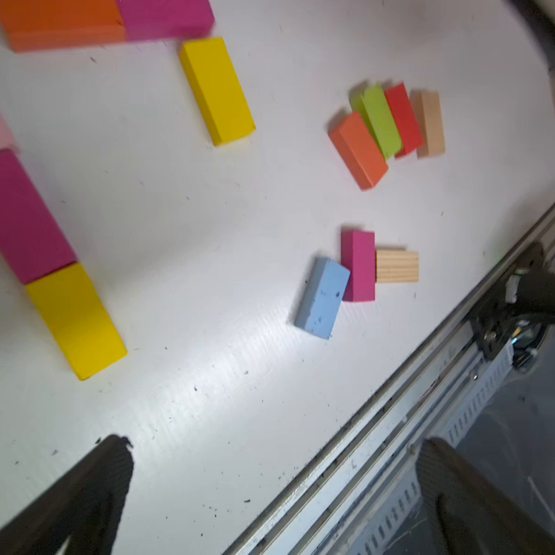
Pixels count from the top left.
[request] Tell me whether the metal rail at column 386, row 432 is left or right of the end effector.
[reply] Right.
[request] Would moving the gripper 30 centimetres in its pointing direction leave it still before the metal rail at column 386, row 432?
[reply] No.
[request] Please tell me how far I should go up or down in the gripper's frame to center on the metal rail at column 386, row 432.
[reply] Down 18.1 centimetres.
